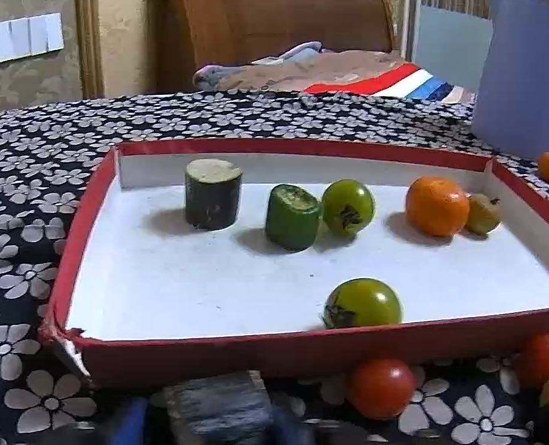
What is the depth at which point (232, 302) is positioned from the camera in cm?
21.5

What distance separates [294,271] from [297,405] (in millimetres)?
89

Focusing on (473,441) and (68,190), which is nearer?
(473,441)

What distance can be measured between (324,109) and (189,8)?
30.12 inches

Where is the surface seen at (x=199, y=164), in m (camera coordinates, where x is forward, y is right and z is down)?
(0.272, -0.045, -0.036)

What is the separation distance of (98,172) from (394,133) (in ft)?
1.230

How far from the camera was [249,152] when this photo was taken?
32.3 cm

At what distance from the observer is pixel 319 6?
5.759 feet

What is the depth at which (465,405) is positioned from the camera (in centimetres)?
17.4

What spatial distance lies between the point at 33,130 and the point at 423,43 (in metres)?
3.510

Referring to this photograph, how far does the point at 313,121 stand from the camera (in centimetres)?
52.0

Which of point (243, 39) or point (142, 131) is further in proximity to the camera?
point (243, 39)

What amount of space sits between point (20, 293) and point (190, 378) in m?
0.111

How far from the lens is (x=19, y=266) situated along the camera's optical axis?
0.225 metres

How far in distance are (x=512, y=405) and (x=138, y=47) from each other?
3.994 feet

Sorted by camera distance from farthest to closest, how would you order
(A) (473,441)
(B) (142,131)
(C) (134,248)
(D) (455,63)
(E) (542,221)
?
1. (D) (455,63)
2. (B) (142,131)
3. (E) (542,221)
4. (C) (134,248)
5. (A) (473,441)

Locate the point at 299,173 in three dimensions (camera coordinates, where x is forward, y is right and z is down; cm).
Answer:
(33.6, 1.9, -3.6)

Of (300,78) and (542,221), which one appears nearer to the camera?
(542,221)

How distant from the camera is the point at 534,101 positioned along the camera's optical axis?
0.510 metres

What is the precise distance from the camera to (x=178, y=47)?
1.162 m

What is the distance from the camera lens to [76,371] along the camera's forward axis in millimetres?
148

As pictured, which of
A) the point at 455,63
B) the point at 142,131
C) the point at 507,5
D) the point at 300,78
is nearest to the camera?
the point at 142,131

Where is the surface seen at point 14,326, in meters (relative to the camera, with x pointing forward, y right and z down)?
(0.182, -0.121, 0.046)
